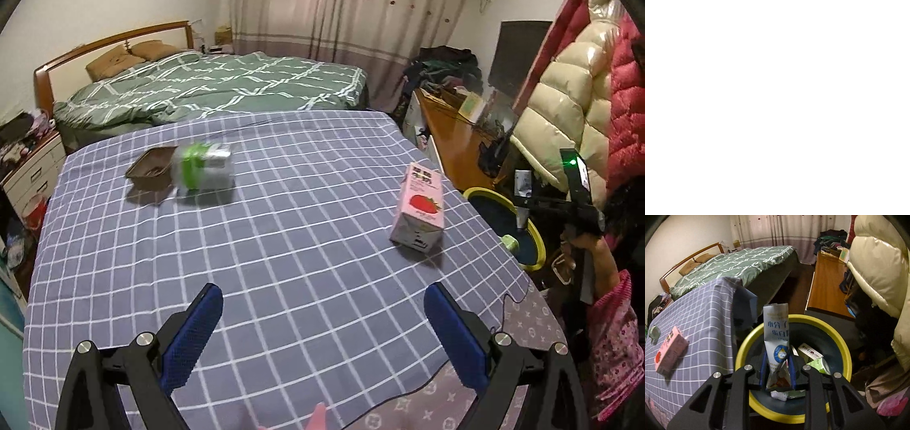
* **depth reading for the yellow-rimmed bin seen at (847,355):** 16.2cm.
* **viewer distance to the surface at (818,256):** 104.6cm.
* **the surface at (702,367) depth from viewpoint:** 12.8cm.
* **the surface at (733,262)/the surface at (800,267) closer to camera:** The surface at (733,262).
